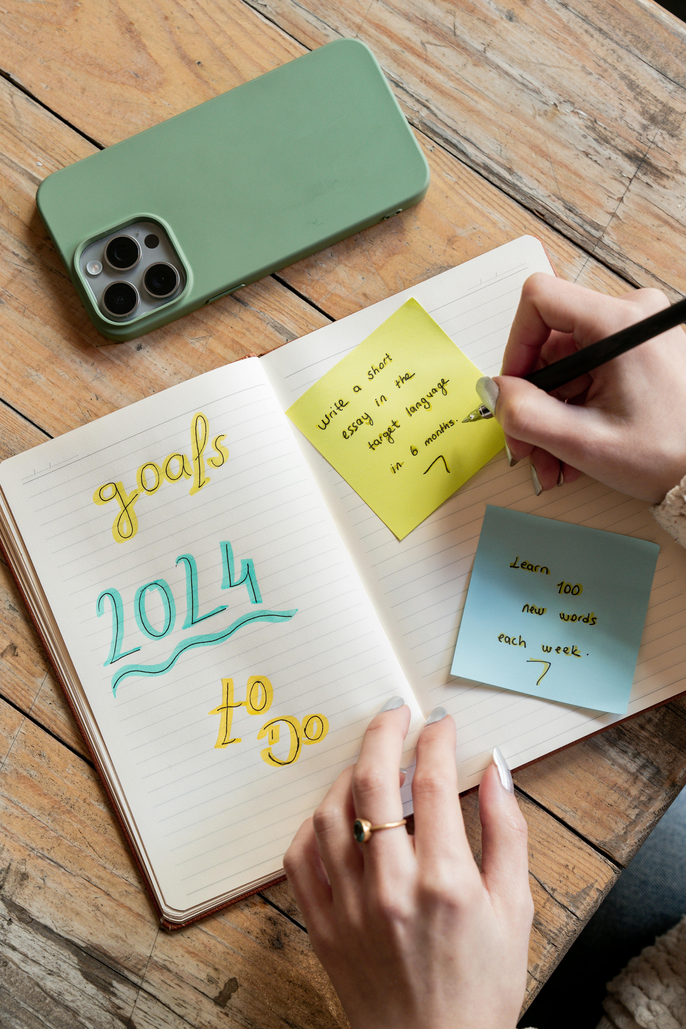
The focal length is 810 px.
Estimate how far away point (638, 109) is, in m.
0.362
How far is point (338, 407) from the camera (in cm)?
35.1
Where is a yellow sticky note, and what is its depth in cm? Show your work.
Position in the image: (399, 418)
Edge pixels: (391, 315), (409, 531)
Size in pixels = √((409 − 391)² + (531 − 315)²) = 217 px
Physical size ≈ 9.4 cm
Distance from the camera = focal length × physical size ÷ size in pixels = 810 × 9.4 ÷ 217 = 35.1 cm
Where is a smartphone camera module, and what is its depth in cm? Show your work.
Position in the image: (133, 271)
Edge pixels: (84, 284), (179, 257)
Size in pixels = √((179 − 84)² + (284 − 257)²) = 99 px
Physical size ≈ 4.2 cm
Distance from the camera = focal length × physical size ÷ size in pixels = 810 × 4.2 ÷ 99 = 34.4 cm
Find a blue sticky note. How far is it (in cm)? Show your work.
Position in the image: (555, 609)
Edge pixels: (477, 547), (634, 671)
Size in pixels = √((634 − 477)² + (671 − 547)²) = 200 px
Physical size ≈ 8.5 cm
Distance from the camera = focal length × physical size ÷ size in pixels = 810 × 8.5 ÷ 200 = 34.4 cm
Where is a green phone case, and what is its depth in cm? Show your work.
Position in the image: (246, 178)
Edge pixels: (58, 249), (403, 119)
Size in pixels = √((403 − 58)² + (249 − 119)²) = 369 px
Physical size ≈ 15.8 cm
Distance from the camera = focal length × physical size ÷ size in pixels = 810 × 15.8 ÷ 369 = 34.7 cm
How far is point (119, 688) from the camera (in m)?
0.342
